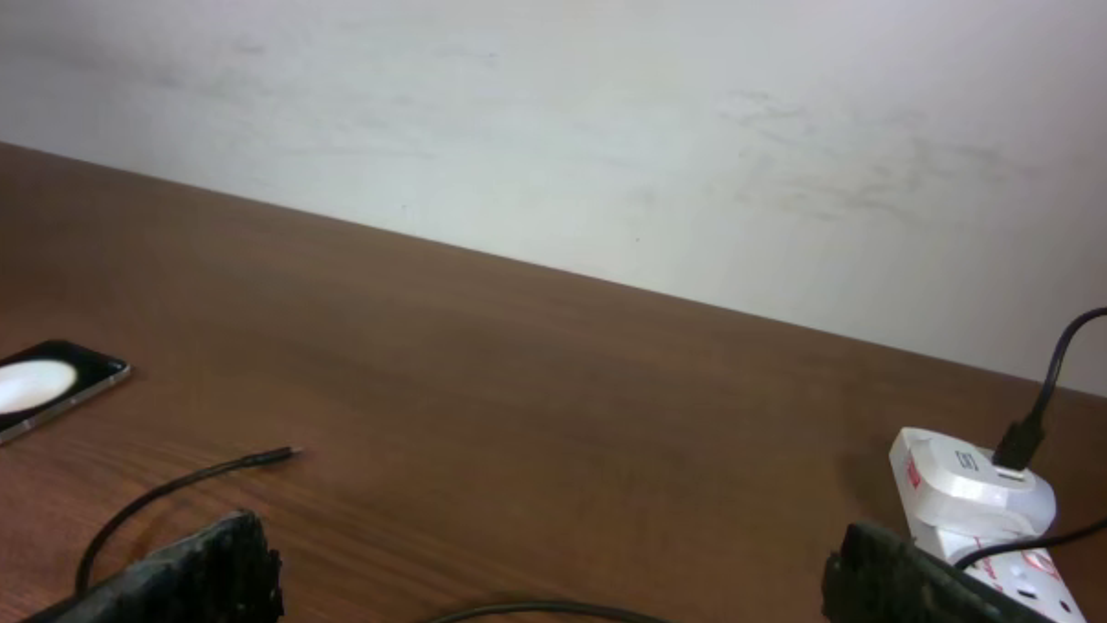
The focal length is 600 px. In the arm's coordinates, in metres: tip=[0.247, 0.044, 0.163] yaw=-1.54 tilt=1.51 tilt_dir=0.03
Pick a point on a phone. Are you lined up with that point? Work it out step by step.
Phone: pixel (35, 383)
Where the gripper would land if it went straight down: below the image
Offset right in the image: about -0.312 m
Offset up in the image: about 0.240 m
Image right, in the arm's axes = (cos(yaw), sin(yaw)) = (cos(-1.54), sin(-1.54)) = (0.031, -1.000)
Image up, in the arm's axes = (-sin(yaw), cos(yaw)) = (1.000, 0.031)
Move = offset right * image right + offset up * image up = -0.312 * (0.031, -1.000) + 0.240 * (1.000, 0.031) = (0.230, 0.319) m
Goal = tip + move = (0.247, 0.044) + (0.230, 0.319) = (0.477, 0.363) m
Length of the move = sqrt(0.230^2 + 0.319^2) = 0.393 m
Lined up (within 0.02 m)? 0.393 >= 0.02, so no
